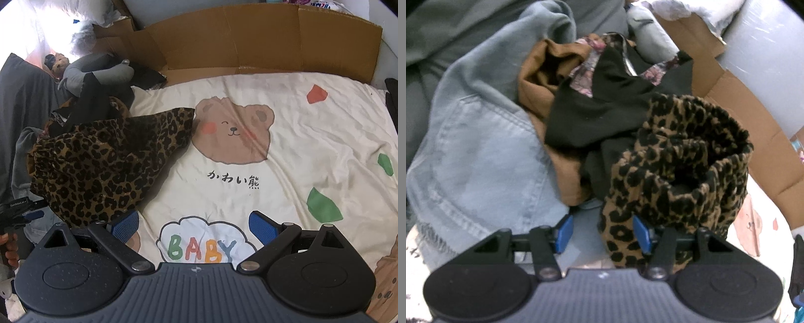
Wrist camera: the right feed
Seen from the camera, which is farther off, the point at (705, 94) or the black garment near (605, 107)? The point at (705, 94)
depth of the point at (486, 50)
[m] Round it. 0.14 m
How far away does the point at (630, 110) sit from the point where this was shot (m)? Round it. 0.23 m
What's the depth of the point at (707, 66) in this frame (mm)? 508 mm
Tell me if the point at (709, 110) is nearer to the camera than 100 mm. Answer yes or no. No
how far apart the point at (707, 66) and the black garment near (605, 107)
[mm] 521 mm
